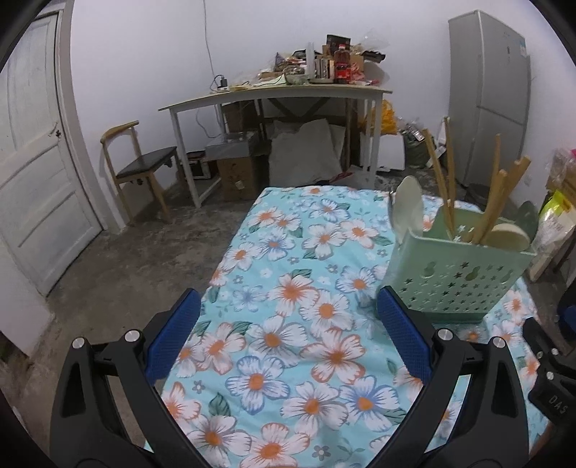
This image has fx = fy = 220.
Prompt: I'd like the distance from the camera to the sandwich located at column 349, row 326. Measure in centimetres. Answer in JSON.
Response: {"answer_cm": null}

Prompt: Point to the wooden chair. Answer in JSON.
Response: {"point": [144, 169]}

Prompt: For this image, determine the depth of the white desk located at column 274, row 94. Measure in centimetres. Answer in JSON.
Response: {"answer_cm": 85.4}

